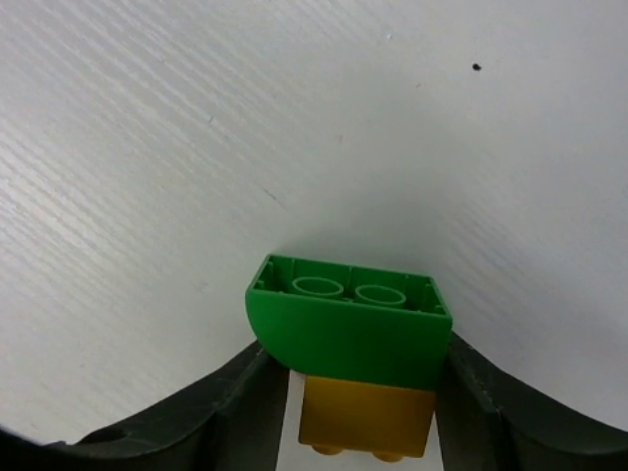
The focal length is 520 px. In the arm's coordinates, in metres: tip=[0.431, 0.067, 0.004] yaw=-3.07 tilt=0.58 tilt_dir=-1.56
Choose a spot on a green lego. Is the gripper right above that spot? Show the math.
Green lego: at (345, 322)
Going straight down, the gripper lands at: (357, 339)
Gap right in the picture ≈ -0.004 m
Gap up in the picture ≈ 0.017 m
Picture right, in the arm's axes = (cos(yaw), sin(yaw)) = (cos(-3.07), sin(-3.07)) = (-0.997, -0.072)
Picture up, in the arm's axes = (-sin(yaw), cos(yaw)) = (0.072, -0.997)
Move = gap right · picture right + gap up · picture up = -0.004 · (-0.997, -0.072) + 0.017 · (0.072, -0.997) = (0.005, -0.017) m
New position = tip + move = (0.431, 0.067) + (0.005, -0.017) = (0.436, 0.050) m
Distance to move = √(0.005² + (-0.017)²) = 0.018 m
Lined up (within 0.02 m)? 0.018 < 0.02, so yes
